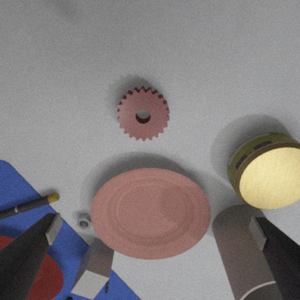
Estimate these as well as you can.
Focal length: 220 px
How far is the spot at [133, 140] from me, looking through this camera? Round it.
10 in.
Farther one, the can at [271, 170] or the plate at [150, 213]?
The plate.
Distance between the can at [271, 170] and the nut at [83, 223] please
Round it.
10 in.
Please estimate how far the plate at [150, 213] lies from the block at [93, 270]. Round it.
4 in.
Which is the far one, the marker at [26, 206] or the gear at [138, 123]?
The marker.
